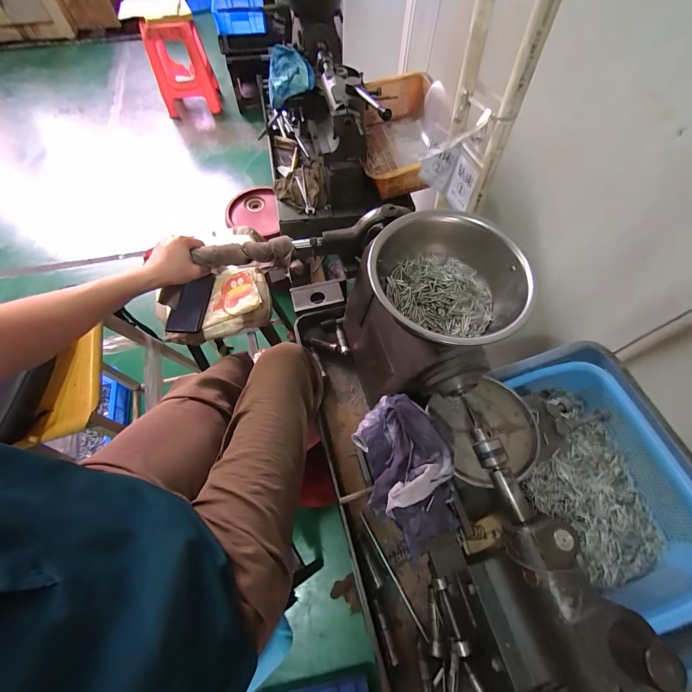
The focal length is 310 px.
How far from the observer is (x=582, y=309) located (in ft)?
2.355

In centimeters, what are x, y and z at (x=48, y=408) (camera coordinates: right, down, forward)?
(-53.2, 11.3, 56.0)

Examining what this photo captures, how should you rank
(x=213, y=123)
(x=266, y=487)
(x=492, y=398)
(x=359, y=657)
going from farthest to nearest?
(x=213, y=123), (x=359, y=657), (x=492, y=398), (x=266, y=487)

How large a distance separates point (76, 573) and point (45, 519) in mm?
50

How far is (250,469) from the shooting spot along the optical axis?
0.416 m

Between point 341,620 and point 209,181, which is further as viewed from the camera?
point 209,181

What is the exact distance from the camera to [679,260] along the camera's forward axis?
51.3 centimetres

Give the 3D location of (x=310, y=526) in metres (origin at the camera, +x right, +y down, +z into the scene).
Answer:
(-0.125, 0.634, 1.100)

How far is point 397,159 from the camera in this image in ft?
3.151

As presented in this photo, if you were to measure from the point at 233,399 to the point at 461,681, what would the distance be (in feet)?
1.875

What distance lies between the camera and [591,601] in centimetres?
29.0

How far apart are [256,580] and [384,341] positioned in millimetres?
341

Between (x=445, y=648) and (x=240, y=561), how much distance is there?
34.9 centimetres

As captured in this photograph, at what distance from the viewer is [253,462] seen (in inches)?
16.58

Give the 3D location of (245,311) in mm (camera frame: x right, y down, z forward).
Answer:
(-230, -78, 718)

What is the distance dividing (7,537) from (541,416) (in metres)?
0.553

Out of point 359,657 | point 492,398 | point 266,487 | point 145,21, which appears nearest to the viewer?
point 266,487

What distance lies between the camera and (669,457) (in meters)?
0.477

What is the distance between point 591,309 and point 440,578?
655 mm

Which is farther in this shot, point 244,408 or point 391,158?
point 391,158

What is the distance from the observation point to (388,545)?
509 millimetres

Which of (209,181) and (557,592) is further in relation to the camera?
(209,181)

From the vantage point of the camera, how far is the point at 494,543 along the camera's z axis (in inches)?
15.90
